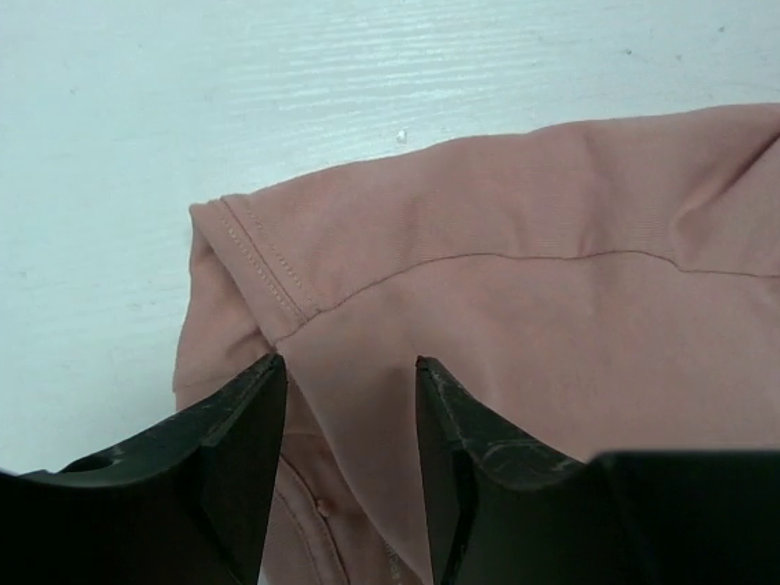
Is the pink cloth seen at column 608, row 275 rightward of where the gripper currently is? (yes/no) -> yes
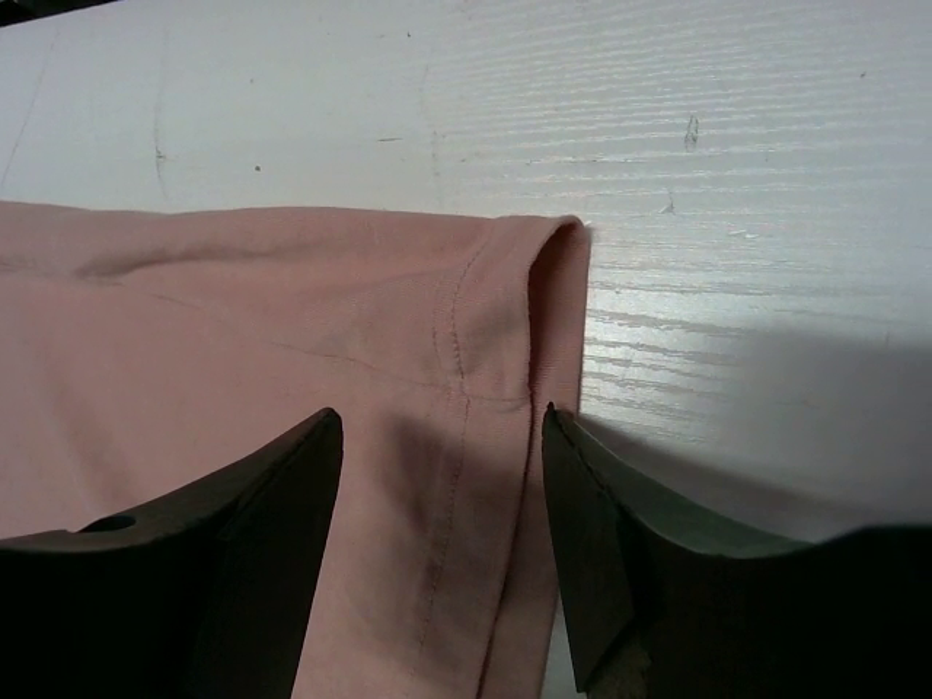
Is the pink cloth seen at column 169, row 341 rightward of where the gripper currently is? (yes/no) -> no
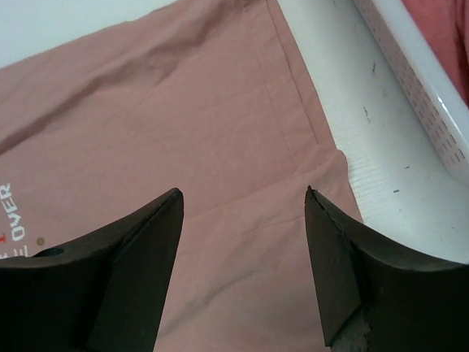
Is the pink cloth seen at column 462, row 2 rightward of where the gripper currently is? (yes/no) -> yes
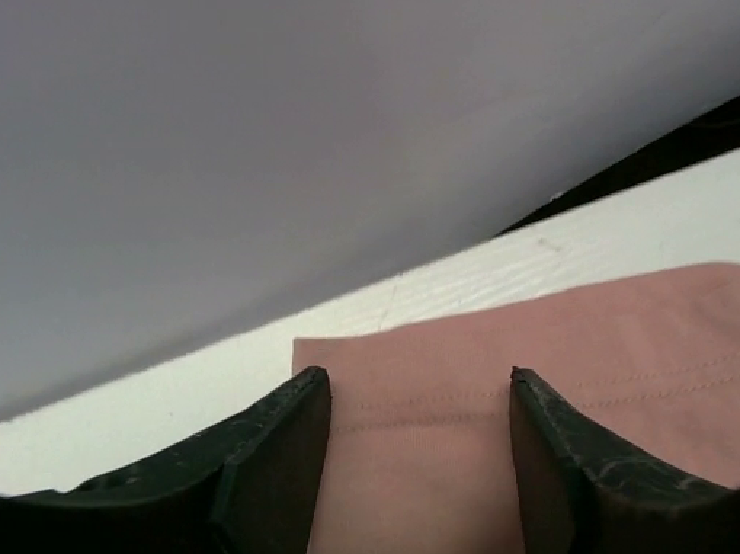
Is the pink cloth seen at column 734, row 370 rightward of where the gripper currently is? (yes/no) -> yes
